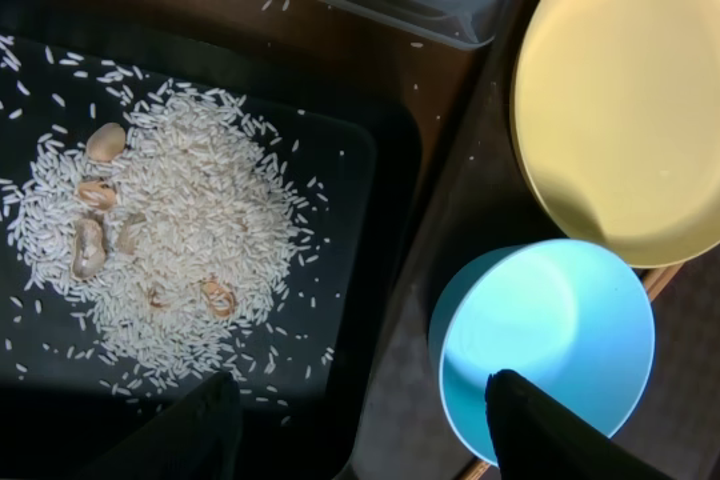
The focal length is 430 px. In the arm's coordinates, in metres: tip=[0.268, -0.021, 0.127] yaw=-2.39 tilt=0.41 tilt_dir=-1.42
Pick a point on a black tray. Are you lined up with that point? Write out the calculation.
Black tray: pixel (27, 427)
Going straight down, the gripper lands at: (297, 274)
Offset right in the image: about -0.127 m
Offset up in the image: about -0.067 m
Image right, in the arm's axes = (cos(yaw), sin(yaw)) = (cos(-2.39), sin(-2.39)) = (-0.731, -0.683)
Image up, in the arm's axes = (-sin(yaw), cos(yaw)) = (0.683, -0.731)
Move = offset right * image right + offset up * image up = -0.127 * (-0.731, -0.683) + (-0.067) * (0.683, -0.731) = (0.047, 0.136) m
Goal = tip + move = (0.268, -0.021) + (0.047, 0.136) = (0.315, 0.115) m
Distance to move = sqrt(0.047^2 + 0.136^2) = 0.144 m
Lined up (within 0.02 m)? 0.144 >= 0.02, so no
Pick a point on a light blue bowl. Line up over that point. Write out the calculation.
Light blue bowl: pixel (542, 311)
Going straight down, the gripper lands at: (297, 274)
Offset right in the image: about 0.144 m
Offset up in the image: about -0.028 m
Image right, in the arm's axes = (cos(yaw), sin(yaw)) = (cos(-2.39), sin(-2.39)) = (-0.731, -0.683)
Image up, in the arm's axes = (-sin(yaw), cos(yaw)) = (0.683, -0.731)
Move = offset right * image right + offset up * image up = 0.144 * (-0.731, -0.683) + (-0.028) * (0.683, -0.731) = (-0.124, -0.078) m
Goal = tip + move = (0.268, -0.021) + (-0.124, -0.078) = (0.144, -0.099) m
Distance to move = sqrt((-0.124)^2 + (-0.078)^2) = 0.146 m
Lined up to begin with (within 0.02 m)? 0.146 >= 0.02, so no
